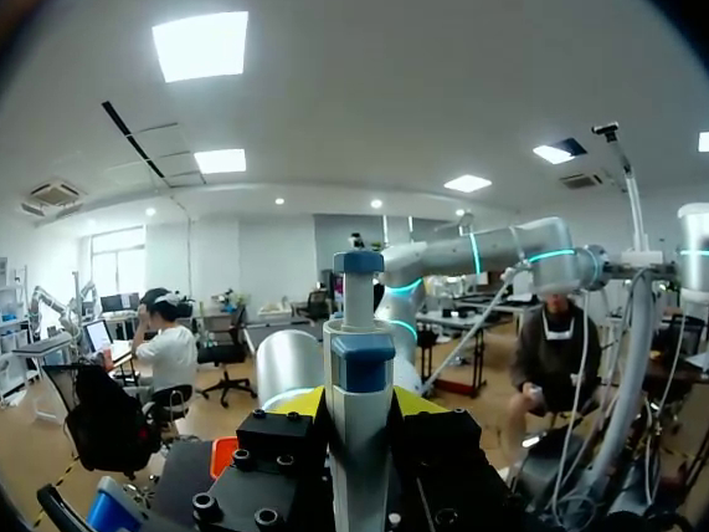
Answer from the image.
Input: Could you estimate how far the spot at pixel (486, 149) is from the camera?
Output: ~2782 mm
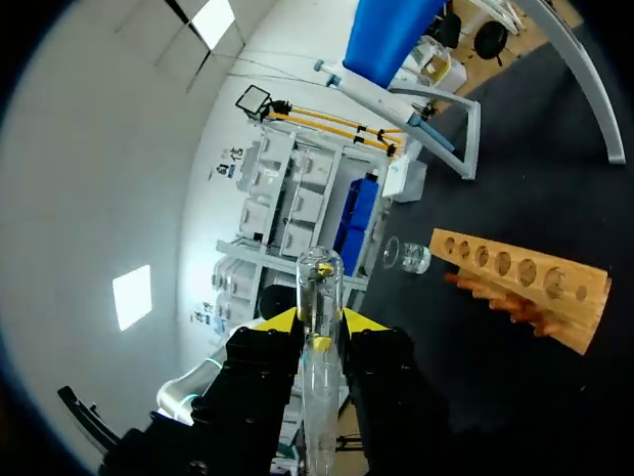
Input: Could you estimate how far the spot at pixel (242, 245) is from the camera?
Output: ~2033 mm
